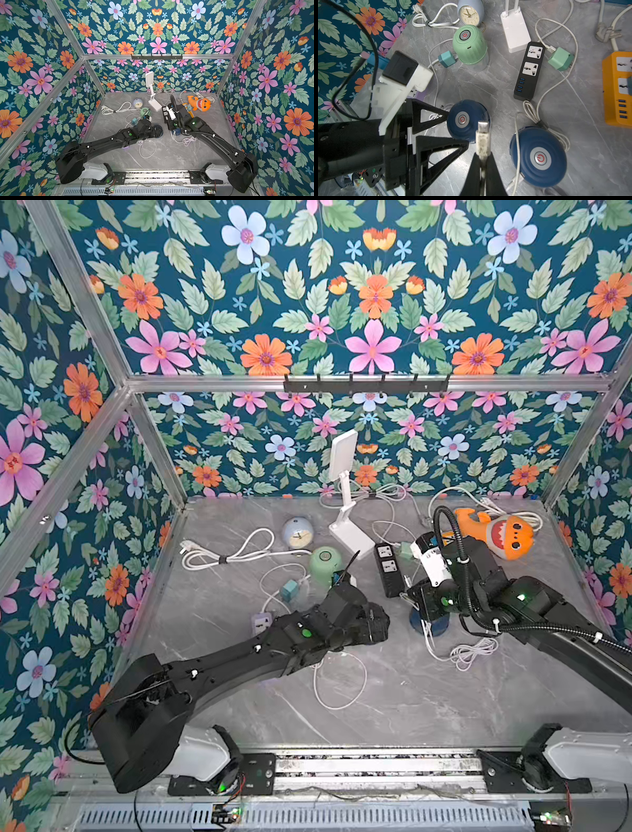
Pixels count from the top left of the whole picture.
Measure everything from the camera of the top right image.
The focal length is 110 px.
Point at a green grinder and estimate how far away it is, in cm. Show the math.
Pixel: (470, 45)
Opposite edges: (457, 55), (485, 41)
Size in the image = sqrt((485 - 457)^2 + (55 - 41)^2) = 31 px
True size: about 7.9 cm
Depth = focal length * true size / size in the image = 110 * 7.9 / 31 = 28.0 cm
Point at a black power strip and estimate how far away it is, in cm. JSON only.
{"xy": [529, 71], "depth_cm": 29.1}
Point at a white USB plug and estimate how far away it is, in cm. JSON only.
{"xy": [482, 134], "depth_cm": 7.7}
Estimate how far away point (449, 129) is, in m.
0.224
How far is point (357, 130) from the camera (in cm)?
14.3
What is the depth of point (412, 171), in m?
0.129
